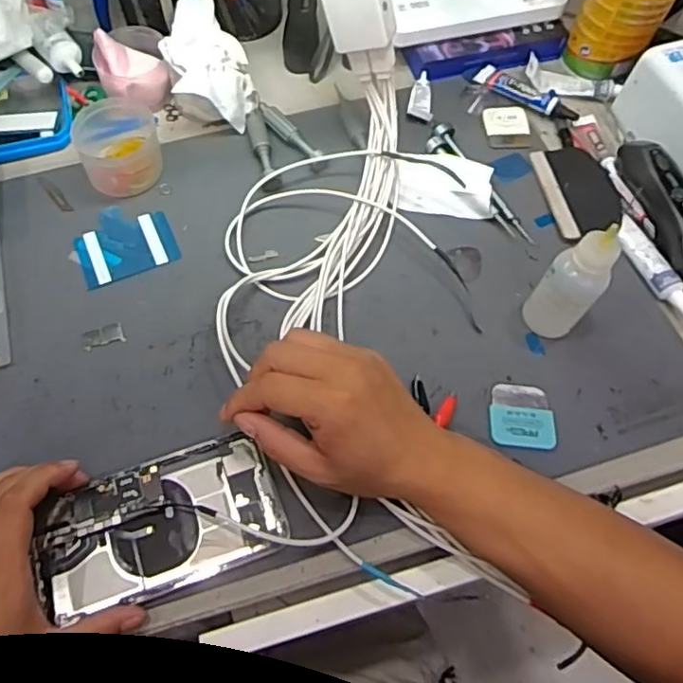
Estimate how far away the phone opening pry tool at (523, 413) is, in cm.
41.2
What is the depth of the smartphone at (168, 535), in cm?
38.5
